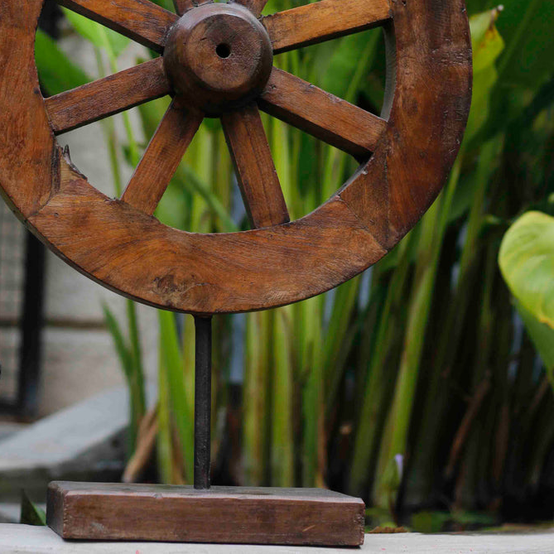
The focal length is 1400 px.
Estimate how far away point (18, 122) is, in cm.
102.9
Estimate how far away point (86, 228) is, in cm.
103.3
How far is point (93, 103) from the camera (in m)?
1.049
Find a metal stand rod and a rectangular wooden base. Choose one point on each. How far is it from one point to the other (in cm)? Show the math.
Metal stand rod: at (204, 405), depth ≈ 106.9 cm
Rectangular wooden base: at (204, 515), depth ≈ 101.0 cm
Gap in the image plane ≈ 6.7 cm
Depth gap = 106.9 - 101.0 = 5.9 cm
Straight-line distance = √(gap in the image plane² + depth gap²) = √(6.7² + 5.9²) = 8.9 cm
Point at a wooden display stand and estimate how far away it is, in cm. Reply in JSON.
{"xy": [229, 93], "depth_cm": 104.5}
